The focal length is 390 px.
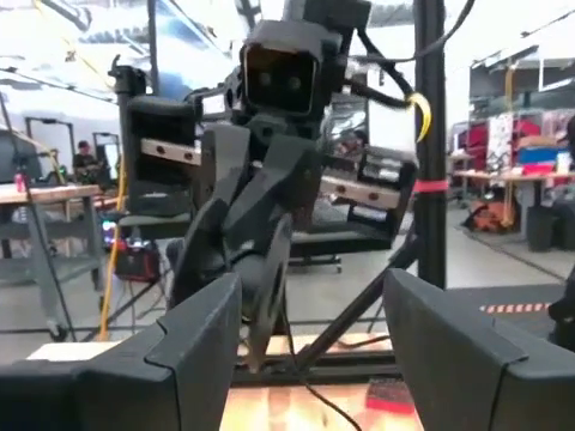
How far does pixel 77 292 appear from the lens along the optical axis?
325.8 centimetres

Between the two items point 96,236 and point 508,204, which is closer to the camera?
point 96,236

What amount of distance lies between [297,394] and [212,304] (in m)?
0.58

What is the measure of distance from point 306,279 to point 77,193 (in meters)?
1.98

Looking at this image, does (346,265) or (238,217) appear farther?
(346,265)

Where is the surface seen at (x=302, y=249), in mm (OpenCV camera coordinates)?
(39, 91, 1034)

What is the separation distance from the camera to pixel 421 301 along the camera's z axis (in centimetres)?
8.7

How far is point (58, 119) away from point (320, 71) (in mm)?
5061

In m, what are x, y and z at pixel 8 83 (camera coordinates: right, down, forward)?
(-3.122, -1.484, 4.285)

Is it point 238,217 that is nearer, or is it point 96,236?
point 238,217

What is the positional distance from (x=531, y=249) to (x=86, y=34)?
17.491 ft

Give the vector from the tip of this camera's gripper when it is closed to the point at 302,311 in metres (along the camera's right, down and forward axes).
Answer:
(0.100, 0.684, 2.723)

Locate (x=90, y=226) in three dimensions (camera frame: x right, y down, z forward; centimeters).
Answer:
(-160.6, 9.3, 313.2)

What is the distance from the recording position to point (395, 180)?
237 millimetres

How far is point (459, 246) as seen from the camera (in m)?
4.31

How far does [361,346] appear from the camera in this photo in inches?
28.76

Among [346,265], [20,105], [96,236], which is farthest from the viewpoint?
[20,105]

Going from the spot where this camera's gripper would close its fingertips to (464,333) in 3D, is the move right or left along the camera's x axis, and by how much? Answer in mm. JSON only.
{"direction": "right", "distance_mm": 24}

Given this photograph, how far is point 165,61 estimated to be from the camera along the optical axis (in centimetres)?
92.2

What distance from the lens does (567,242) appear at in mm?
3838

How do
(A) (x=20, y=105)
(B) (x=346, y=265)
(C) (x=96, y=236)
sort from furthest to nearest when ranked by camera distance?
(A) (x=20, y=105), (B) (x=346, y=265), (C) (x=96, y=236)

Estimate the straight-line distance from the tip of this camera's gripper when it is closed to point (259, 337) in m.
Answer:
0.05

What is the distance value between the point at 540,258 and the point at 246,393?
394.9cm

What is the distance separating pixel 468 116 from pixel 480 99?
0.26m

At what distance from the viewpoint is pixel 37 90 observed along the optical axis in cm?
436.9

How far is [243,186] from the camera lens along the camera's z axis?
20.9 cm

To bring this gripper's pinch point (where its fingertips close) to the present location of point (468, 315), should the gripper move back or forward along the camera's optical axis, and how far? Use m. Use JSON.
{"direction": "back", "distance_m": 0.035}
